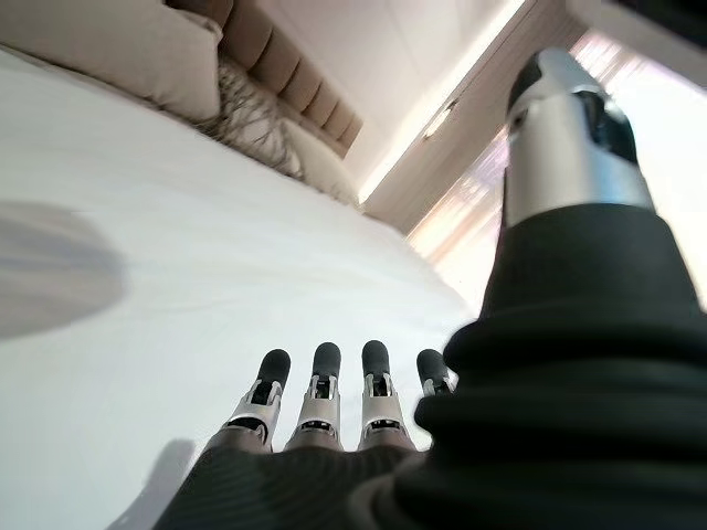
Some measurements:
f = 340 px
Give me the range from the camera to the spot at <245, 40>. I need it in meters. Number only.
1.23

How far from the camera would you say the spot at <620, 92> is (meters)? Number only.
2.14

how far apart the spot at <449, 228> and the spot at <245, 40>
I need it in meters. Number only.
2.04

